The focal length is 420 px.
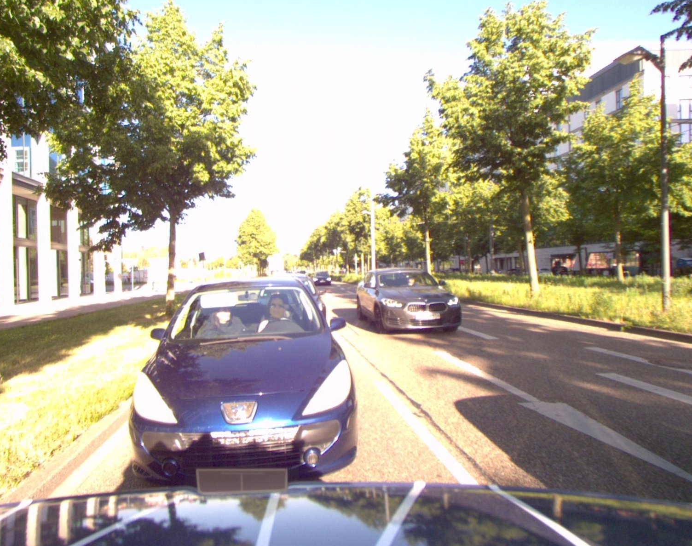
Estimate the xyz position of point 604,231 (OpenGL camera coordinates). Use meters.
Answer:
(22.25, 3.71, -41.56)

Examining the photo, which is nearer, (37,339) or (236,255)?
(37,339)

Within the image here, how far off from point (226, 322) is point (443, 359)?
4681mm

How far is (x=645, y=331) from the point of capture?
9.83m

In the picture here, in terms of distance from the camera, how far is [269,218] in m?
63.9

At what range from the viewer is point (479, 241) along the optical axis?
216 ft

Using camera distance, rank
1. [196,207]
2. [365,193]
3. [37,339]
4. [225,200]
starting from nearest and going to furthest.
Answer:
[37,339] < [196,207] < [225,200] < [365,193]

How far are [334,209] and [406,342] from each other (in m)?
56.8

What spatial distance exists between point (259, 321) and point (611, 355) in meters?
6.37

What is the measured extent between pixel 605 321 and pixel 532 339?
2473 millimetres

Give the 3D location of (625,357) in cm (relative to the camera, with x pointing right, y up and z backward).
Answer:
(465, -146, -809)

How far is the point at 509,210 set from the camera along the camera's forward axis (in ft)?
123

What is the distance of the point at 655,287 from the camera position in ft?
73.2

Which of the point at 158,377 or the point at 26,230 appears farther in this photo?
the point at 26,230

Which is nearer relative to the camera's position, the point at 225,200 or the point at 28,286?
the point at 225,200

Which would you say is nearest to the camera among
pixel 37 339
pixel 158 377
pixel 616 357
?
pixel 158 377

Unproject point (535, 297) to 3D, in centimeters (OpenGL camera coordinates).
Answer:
(608, -81, -1518)

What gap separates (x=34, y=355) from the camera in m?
7.78

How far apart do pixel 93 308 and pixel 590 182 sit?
28178 millimetres

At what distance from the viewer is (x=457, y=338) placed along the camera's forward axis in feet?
32.8

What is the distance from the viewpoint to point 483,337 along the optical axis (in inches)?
394

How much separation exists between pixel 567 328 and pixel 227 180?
429 inches

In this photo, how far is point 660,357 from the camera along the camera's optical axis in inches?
317
